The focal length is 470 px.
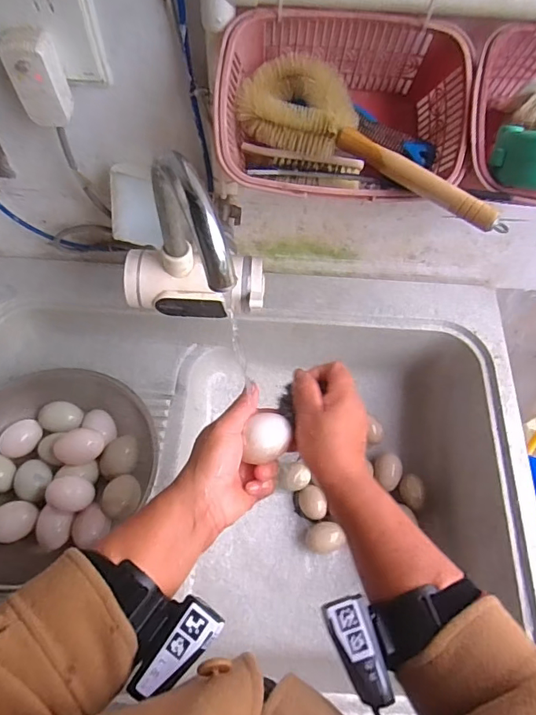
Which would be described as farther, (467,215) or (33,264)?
(33,264)

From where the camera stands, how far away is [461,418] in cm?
72.5

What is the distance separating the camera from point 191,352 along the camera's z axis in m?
0.76

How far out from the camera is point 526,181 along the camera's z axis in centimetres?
37.6

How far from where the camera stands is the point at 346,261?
0.70 meters

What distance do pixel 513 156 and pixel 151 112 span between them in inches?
14.34

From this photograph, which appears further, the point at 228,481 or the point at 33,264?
the point at 33,264

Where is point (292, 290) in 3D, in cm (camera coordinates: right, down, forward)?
(3.7, -10.3, 71.3)

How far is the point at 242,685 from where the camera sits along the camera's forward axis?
27.1 cm

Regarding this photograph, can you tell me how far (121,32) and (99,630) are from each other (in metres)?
0.50

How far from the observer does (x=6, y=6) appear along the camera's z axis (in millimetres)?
404

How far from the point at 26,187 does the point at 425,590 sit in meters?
0.63

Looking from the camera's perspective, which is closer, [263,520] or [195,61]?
[195,61]

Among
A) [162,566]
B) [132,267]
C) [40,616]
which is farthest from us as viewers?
[132,267]

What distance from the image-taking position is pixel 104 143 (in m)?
0.53

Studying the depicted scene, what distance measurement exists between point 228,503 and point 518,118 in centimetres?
42.8

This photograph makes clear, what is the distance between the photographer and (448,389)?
2.506 ft

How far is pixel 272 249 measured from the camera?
0.69 meters

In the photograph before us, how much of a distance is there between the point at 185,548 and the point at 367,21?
46.0 cm

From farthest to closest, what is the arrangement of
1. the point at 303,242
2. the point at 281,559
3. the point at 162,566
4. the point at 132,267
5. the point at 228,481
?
the point at 281,559, the point at 303,242, the point at 132,267, the point at 228,481, the point at 162,566

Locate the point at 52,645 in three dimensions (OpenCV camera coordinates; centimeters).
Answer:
(-13.4, 17.9, 29.0)

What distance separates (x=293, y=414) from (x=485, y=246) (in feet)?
1.38

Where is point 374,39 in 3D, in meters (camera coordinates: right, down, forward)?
(0.094, -0.281, 0.409)
